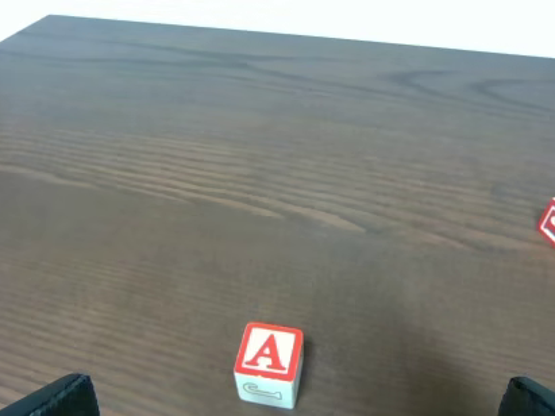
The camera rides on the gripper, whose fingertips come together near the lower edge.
Q: How far must I push the gripper forward so the fingertips line up with the block located at 268,370? A rough figure will do.
A: 0.09 meters
Q: Does reaching the block located at 268,370 mean moving the hand left or right?
A: left
